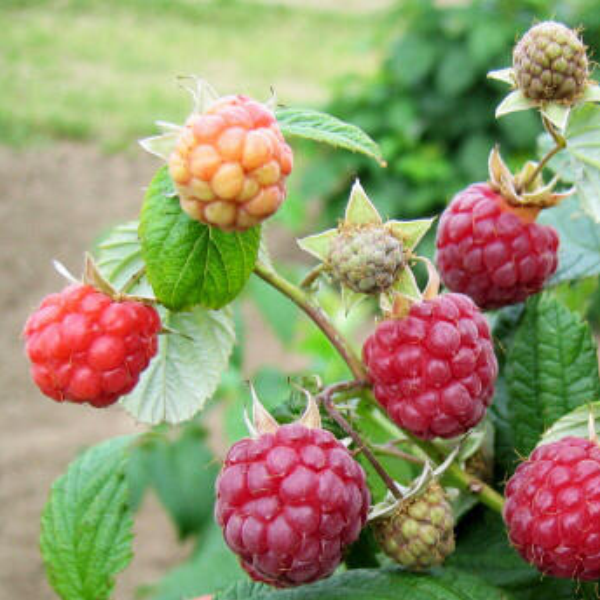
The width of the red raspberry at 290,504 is 21 mm.
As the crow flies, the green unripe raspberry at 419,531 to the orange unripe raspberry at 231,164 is 59 mm.
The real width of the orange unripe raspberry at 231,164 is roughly 18 mm.
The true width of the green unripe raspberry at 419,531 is 12 mm.
